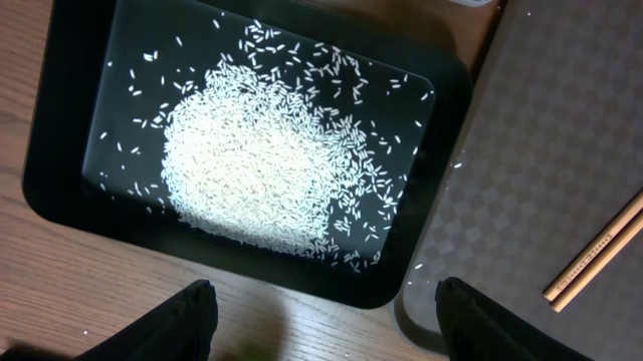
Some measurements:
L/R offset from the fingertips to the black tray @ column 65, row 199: left by 0.192 m
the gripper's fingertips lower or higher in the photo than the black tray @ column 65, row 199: lower
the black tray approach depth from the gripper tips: 0.139 m
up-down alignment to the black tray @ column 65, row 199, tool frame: down by 0.046 m
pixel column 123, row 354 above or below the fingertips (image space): below
